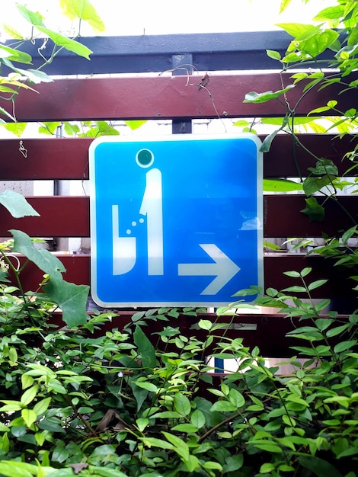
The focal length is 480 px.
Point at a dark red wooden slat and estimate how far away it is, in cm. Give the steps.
Location: (299, 222)
Edge pixels: (263, 217), (356, 215)
Size in pixels = sqrt((356 - 263)**2 + (217 - 215)**2) = 93 px
Actual size ~ 24.0 cm
Depth = focal length * actual size / size in pixels = 480 * 24.0 / 93 = 123.9 cm
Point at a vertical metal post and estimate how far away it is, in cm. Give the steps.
Location: (181, 71)
Edge pixels: (181, 133), (182, 55)
Size in pixels = sqrt((182 - 181)**2 + (133 - 55)**2) = 78 px
Actual size ~ 20.6 cm
Depth = focal length * actual size / size in pixels = 480 * 20.6 / 78 = 126.8 cm
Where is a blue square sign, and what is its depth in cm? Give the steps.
Location: (174, 219)
Edge pixels: (92, 286), (260, 152)
Size in pixels = sqrt((260 - 92)**2 + (286 - 152)**2) = 215 px
Actual size ~ 54.5 cm
Depth = focal length * actual size / size in pixels = 480 * 54.5 / 215 = 121.7 cm
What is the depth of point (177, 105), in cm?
124.4
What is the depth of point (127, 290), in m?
1.23
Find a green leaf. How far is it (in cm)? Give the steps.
Location: (66, 43)
Edge pixels: (36, 27), (90, 54)
Size in pixels = sqrt((90 - 36)**2 + (54 - 27)**2) = 60 px
Actual size ~ 14.0 cm
Depth = focal length * actual size / size in pixels = 480 * 14.0 / 60 = 112.0 cm
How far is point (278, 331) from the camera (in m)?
1.25
